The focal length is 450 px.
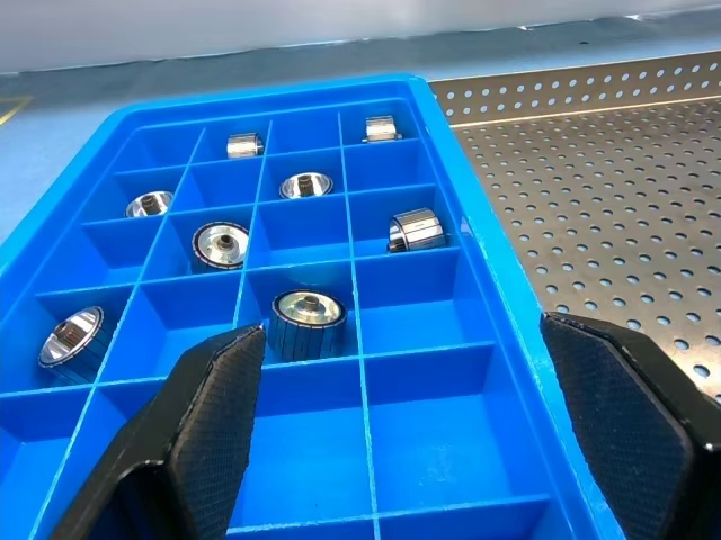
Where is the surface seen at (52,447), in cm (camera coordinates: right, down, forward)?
(-13.4, 7.7, 19.3)

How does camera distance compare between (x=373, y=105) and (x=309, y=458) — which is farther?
(x=373, y=105)

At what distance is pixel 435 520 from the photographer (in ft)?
0.441

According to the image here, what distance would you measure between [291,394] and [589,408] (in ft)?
0.423

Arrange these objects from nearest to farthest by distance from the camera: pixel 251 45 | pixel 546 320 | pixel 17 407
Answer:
pixel 546 320, pixel 17 407, pixel 251 45

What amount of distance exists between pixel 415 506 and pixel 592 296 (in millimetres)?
155

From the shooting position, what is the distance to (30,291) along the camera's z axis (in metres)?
0.217

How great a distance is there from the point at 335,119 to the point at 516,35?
39.6cm

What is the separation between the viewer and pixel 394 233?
252 mm

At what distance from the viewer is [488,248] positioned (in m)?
0.191

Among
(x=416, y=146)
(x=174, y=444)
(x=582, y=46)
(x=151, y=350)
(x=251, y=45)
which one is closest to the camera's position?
(x=174, y=444)

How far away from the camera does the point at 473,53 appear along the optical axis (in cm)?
56.4

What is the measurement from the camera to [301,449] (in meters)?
0.184

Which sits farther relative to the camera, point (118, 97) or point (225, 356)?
point (118, 97)

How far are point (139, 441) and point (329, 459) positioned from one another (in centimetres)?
13.2

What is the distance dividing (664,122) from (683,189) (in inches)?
4.22

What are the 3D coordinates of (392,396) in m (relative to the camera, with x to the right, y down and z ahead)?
(0.014, 0.054, 0.192)

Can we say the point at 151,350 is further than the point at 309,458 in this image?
Yes

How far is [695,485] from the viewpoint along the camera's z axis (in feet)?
0.198

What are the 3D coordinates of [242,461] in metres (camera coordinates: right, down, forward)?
(-0.023, 0.037, 0.087)

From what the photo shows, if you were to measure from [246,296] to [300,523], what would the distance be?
110 millimetres

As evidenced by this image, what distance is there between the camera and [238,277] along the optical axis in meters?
0.222

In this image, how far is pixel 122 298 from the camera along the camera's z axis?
0.223 meters
